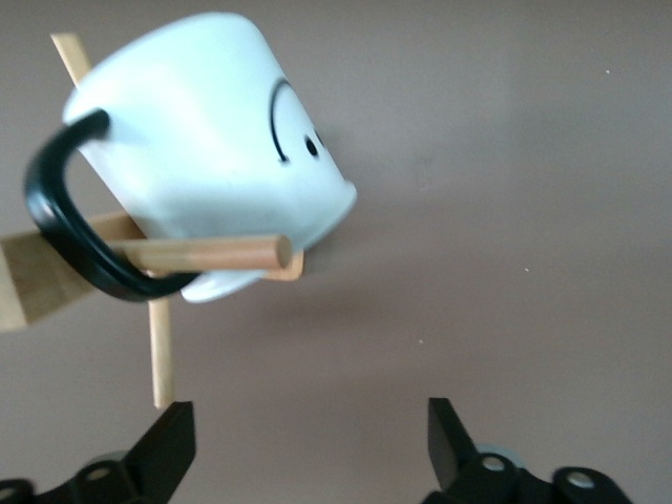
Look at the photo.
Query: How much should the end effector move right or left, up or down, and forward or back to get to the cup? (in m) Number only. Positive means right and up and forward.
Result: [-0.034, 0.100, -0.019]
Query: How far across, left or right, is the black handle from the jaws? (in m) Number only. Count right as positive.
Result: -0.066
Query: Point the gripper at the black handle: going by the camera picture, up or down?
Result: up
